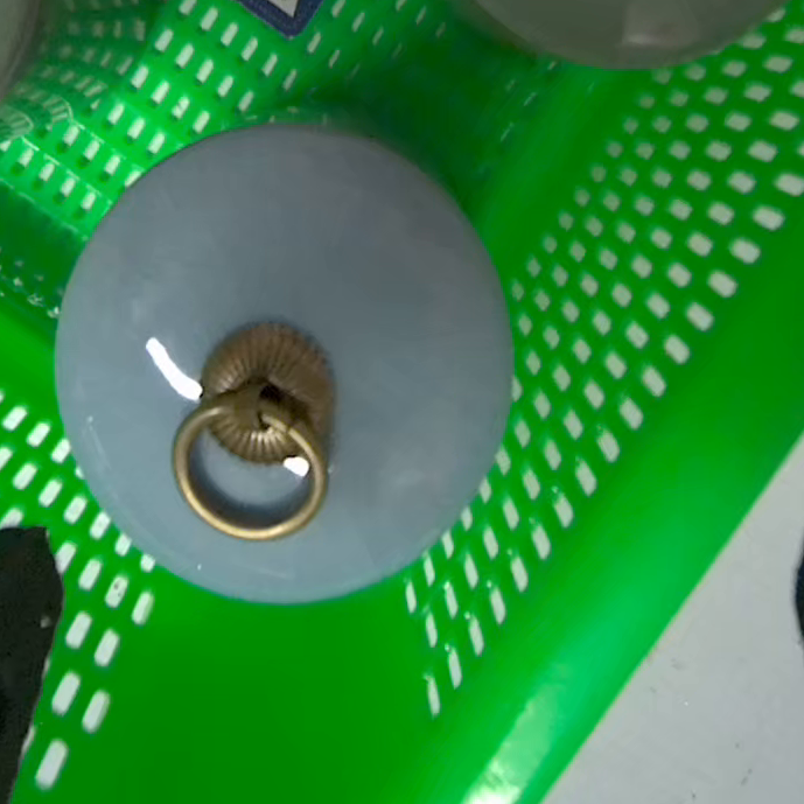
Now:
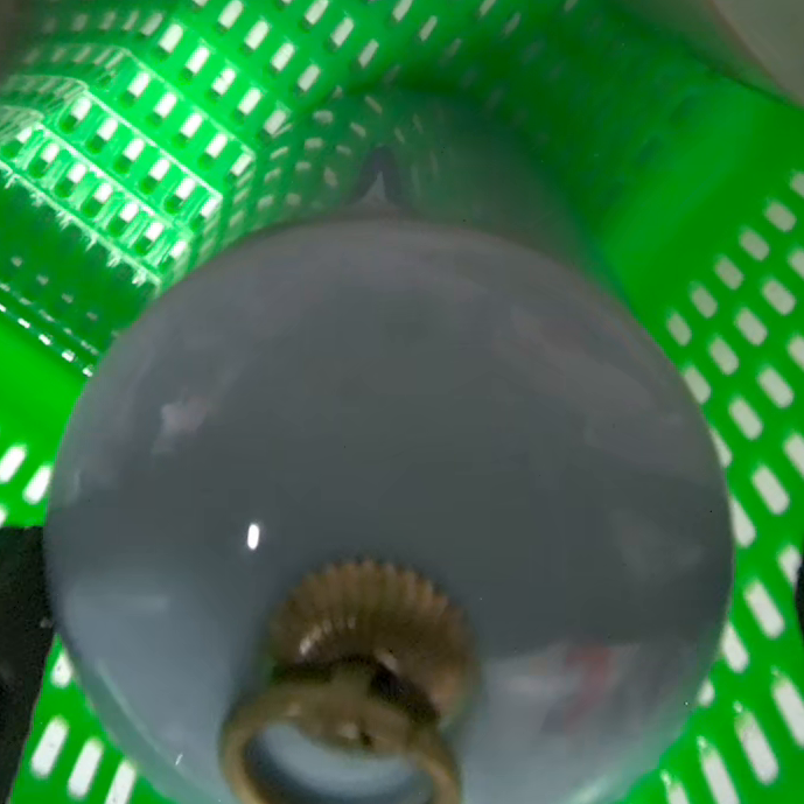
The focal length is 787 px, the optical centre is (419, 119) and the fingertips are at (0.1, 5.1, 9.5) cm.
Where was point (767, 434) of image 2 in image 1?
[563, 342]
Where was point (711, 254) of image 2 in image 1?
[555, 210]
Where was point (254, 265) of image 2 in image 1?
[198, 159]
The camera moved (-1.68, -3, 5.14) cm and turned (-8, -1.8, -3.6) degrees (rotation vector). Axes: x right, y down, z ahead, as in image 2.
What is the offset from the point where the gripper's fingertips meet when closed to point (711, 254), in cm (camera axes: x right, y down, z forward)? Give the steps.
In image 1: (555, 210)
Lens distortion: small
With the camera's turn undone = (555, 210) rotated by (8, 1.8, 3.6) degrees = (577, 109)
Shift in y = 109 - 254 = -145 px
Pixels from centre = 109 - 119 = -10 px
Depth = (focal length × move down - pixels from centre × move ahead) / shift = (787 × (-3) - (-10) × 5.14) / (-145) = (-2361 - (-51.4)) / (-145) = -2309.6 / (-145) = 15.9 cm
Right of the camera = (x - centre x) × depth / focal length = (711 - 419) × 15.9 / 787 = 5.9 cm
Down from the camera = (y - centre y) × depth / focal length = (254 - 119) × 15.9 / 787 = 2.7 cm
From the fingertips = (right, down, depth) - fingertips = (5.9, 2.7, 15.9) - (0.1, 5.1, 9.5) = (5.8, -2.4, 6.4) cm
Between the fingers? no
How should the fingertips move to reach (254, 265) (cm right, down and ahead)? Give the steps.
In image 1: (198, 159)
Lens distortion: small
With the camera's turn undone = (198, 159) rotated by (8, 1.8, 3.6) degrees = (225, 36)
Shift in y = 36 - 265 = -229 px
Pixels from centre = 36 - 119 = -83 px
Depth = (focal length × move down - pixels from centre × move ahead) / shift = (787 × (-3) - (-83) × 5.14) / (-229) = (-2361 - (-426.62)) / (-229) = -1934.38 / (-229) = 8.4 cm
Right of the camera = (x - centre x) × depth / focal length = (254 - 419) × 8.4 / 787 = -1.8 cm
Down from the camera = (y - centre y) × depth / focal length = (265 - 119) × 8.4 / 787 = 1.6 cm
From the fingertips = (right, down, depth) - fingertips = (-1.8, 1.6, 8.4) - (0.1, 5.1, 9.5) = (-1.9, -3.5, -1.1) cm
Between the fingers? no
